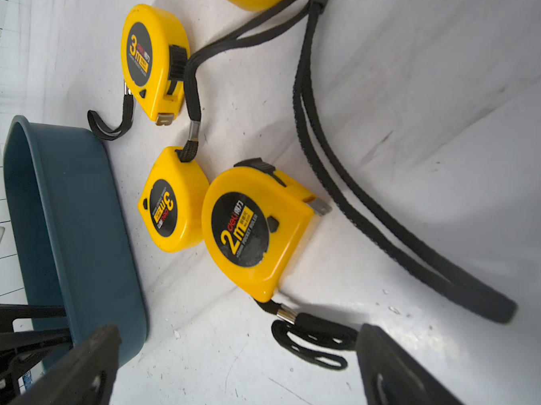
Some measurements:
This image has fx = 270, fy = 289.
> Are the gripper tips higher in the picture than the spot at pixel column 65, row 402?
yes
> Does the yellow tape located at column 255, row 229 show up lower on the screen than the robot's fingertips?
no
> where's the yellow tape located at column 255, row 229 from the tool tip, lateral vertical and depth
0.7 centimeters to the right / 1.5 centimeters up / 4.1 centimeters forward
